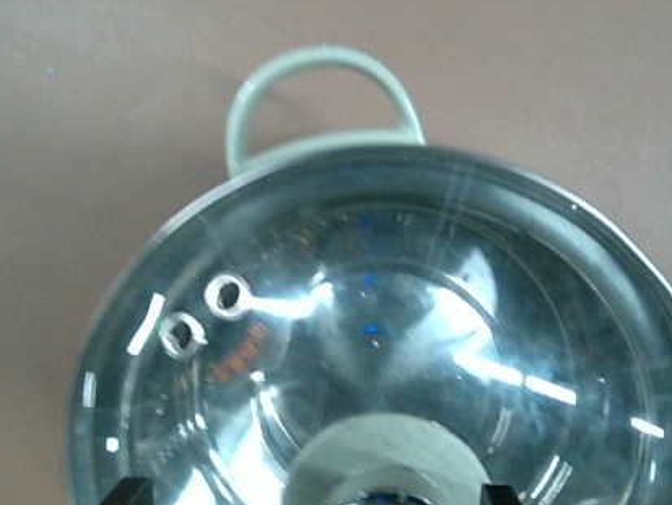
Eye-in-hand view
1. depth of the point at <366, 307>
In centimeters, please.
32.0 cm
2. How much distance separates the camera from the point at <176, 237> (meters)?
0.220 m
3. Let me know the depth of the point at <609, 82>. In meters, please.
0.336 m
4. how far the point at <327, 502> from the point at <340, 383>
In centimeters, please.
14.8 cm
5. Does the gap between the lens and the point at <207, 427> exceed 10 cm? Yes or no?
yes
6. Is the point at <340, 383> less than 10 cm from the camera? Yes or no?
no
